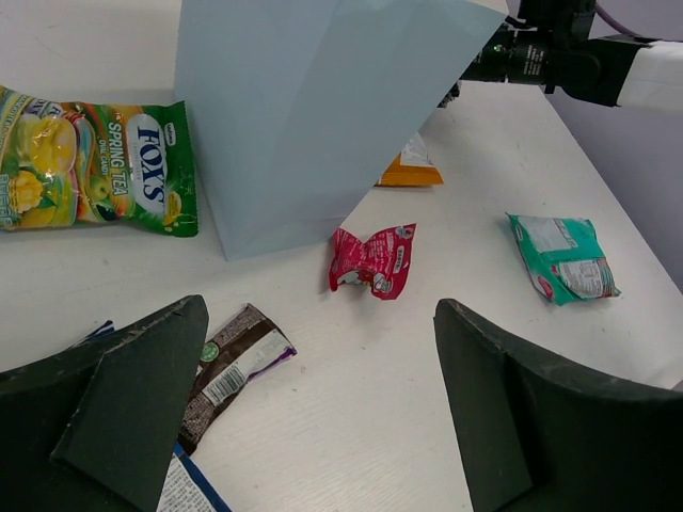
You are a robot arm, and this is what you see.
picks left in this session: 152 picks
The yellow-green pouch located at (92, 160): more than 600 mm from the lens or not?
No.
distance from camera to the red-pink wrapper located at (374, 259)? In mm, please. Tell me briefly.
Looks like 417 mm.
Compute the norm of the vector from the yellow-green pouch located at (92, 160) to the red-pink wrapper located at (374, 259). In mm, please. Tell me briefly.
About 263 mm apart.
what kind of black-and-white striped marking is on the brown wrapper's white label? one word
barcode
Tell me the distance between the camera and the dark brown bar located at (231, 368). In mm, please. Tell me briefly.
326 mm, roughly.
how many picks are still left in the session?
152 picks
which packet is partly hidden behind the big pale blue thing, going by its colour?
the orange one
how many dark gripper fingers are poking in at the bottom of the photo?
two
